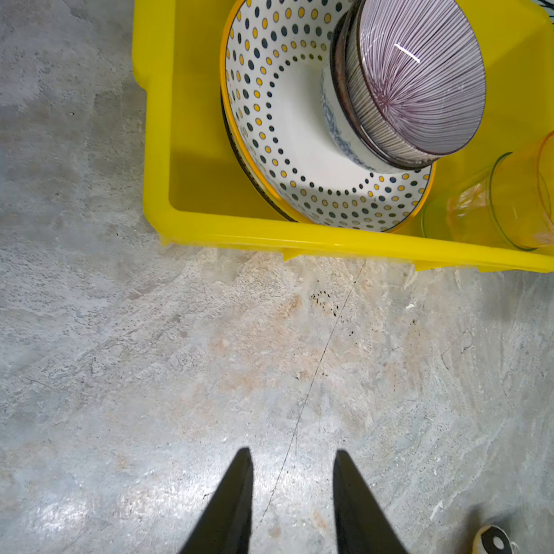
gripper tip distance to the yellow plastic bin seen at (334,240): 129 mm
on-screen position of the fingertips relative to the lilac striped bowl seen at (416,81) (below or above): below
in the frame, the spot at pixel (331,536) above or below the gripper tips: below
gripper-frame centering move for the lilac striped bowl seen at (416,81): 104 mm right, 113 mm up
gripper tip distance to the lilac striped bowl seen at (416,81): 277 mm
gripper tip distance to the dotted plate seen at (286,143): 224 mm
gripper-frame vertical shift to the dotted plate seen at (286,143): 70 mm up
